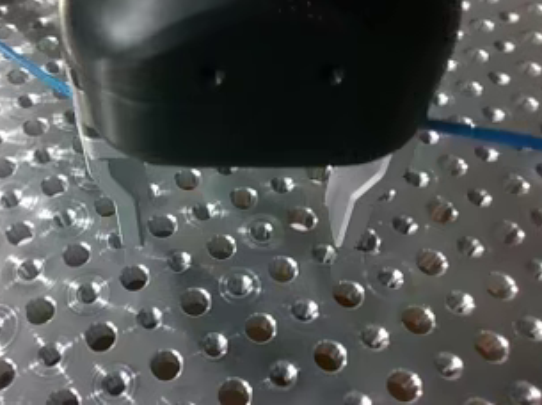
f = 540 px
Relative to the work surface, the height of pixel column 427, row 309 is 0.0 centimetres.
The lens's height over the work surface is 14.8 centimetres.
